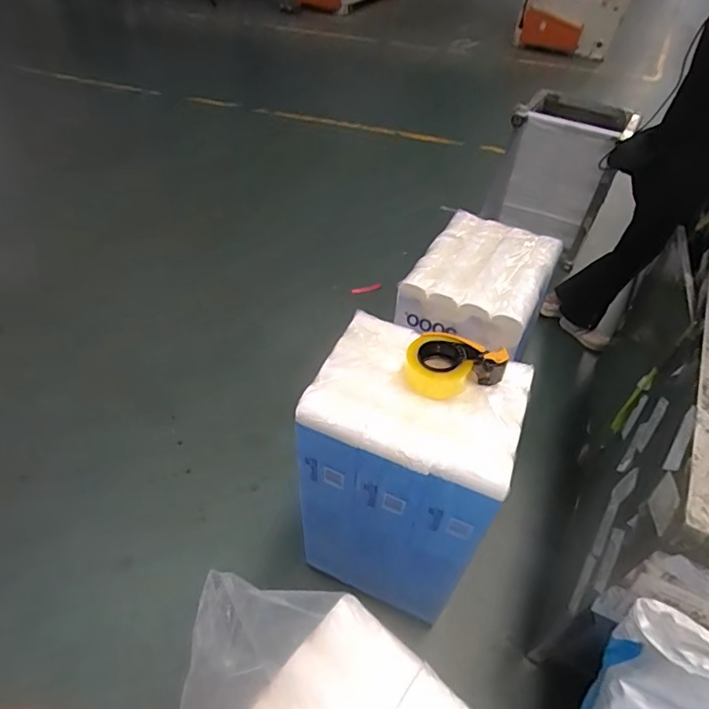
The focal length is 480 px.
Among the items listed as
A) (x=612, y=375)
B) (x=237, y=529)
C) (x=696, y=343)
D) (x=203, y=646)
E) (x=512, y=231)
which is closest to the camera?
(x=203, y=646)

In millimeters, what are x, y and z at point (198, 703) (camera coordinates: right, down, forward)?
(-167, 372, 512)

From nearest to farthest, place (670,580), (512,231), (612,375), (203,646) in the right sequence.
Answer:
(203,646), (670,580), (512,231), (612,375)

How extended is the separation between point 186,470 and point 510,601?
1057 mm

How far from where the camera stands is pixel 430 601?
1.181 m

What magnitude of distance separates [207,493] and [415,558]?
0.774 metres

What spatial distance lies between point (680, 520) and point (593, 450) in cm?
83.1

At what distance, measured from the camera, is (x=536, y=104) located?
2423 millimetres

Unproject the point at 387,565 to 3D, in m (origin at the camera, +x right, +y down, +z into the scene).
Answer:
(0.076, 0.490, 1.121)

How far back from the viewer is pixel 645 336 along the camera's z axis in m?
1.758

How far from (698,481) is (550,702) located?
0.729 m

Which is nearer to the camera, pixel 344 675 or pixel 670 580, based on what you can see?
pixel 344 675

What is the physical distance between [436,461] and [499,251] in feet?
2.095

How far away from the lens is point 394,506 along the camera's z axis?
0.903 m

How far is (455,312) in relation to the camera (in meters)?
1.105

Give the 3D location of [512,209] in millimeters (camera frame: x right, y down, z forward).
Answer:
(827, -757, 2519)

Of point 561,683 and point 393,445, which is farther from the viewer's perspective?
point 561,683

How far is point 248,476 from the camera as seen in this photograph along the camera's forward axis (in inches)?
60.61

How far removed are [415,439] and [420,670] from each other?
0.328 m

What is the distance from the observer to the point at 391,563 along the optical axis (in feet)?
3.635

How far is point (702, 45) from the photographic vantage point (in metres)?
1.356

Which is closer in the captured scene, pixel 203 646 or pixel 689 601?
pixel 203 646

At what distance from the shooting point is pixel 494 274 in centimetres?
115.1
